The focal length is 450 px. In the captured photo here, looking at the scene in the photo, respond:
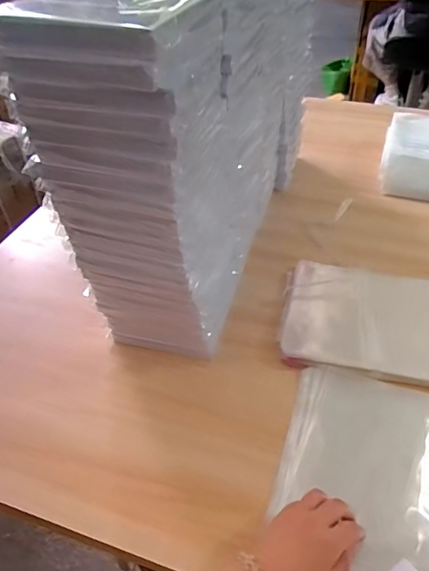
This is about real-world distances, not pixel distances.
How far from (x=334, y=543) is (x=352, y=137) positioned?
0.847 meters

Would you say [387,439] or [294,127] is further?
[294,127]

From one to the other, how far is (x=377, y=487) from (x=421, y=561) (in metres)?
0.081

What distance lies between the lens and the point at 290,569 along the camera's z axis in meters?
0.402

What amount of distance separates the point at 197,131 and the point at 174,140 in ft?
0.173

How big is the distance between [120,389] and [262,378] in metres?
0.201

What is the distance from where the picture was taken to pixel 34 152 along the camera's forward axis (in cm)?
44.0

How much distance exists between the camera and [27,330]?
825mm

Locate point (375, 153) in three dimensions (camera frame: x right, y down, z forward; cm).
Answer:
(37.3, -30.7, 101.3)

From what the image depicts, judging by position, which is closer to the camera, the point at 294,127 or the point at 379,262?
the point at 379,262

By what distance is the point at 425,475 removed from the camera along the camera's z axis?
19.63 inches

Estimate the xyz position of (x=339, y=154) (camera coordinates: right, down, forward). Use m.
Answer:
(0.281, -0.295, 0.981)

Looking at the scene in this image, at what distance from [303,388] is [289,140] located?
509 mm

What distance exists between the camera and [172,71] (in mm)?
349

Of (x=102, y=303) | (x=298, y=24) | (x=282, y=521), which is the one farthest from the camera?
(x=298, y=24)

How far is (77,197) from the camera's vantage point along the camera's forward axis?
20.56 inches

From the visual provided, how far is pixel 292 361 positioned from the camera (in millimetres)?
615

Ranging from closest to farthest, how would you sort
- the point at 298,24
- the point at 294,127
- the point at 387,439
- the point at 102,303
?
1. the point at 387,439
2. the point at 102,303
3. the point at 298,24
4. the point at 294,127

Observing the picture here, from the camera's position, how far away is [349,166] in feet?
3.247

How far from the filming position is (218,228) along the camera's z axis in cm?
56.3

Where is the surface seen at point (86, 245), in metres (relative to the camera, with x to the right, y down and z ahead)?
(-0.149, -0.047, 0.524)

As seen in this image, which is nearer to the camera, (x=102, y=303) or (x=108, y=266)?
(x=108, y=266)

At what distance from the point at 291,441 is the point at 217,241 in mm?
262
